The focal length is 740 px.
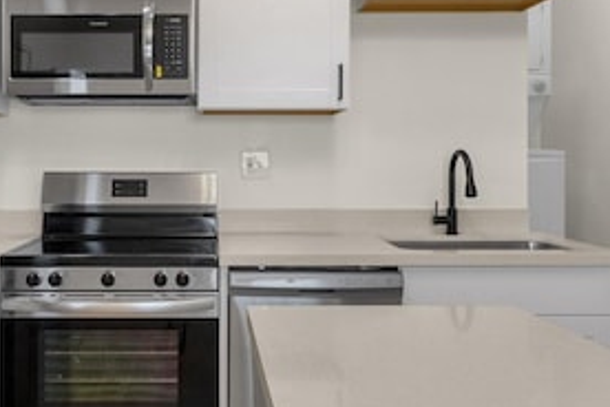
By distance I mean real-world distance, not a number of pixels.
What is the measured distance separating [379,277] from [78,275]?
1.01 m

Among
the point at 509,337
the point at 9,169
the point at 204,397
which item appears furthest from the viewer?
the point at 9,169

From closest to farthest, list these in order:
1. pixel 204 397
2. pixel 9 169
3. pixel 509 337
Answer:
pixel 509 337 → pixel 204 397 → pixel 9 169

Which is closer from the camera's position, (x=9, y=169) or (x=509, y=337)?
(x=509, y=337)

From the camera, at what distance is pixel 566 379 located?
43.1 inches

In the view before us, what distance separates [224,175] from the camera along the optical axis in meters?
3.09

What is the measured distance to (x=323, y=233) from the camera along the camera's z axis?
10.3 feet

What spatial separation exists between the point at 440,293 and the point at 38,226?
1.62 meters

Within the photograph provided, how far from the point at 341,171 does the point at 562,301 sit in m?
0.99

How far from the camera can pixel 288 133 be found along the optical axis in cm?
312

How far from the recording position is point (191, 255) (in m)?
2.52

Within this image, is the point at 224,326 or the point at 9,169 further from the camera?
the point at 9,169

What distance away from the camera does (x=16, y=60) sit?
2.63 m

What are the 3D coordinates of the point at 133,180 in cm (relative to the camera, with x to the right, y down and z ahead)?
(-71, -10, 299)

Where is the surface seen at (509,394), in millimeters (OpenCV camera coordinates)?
(258, 244, 1010)

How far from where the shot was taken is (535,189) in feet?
15.7

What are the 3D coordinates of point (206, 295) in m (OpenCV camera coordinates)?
(-0.33, 0.30, 2.48)

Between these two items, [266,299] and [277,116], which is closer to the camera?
[266,299]

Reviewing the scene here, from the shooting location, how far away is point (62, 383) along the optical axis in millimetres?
2406

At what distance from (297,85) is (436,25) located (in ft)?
2.50

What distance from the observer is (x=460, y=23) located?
3.20 metres

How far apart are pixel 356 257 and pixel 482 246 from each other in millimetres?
735

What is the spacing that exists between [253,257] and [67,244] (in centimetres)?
76
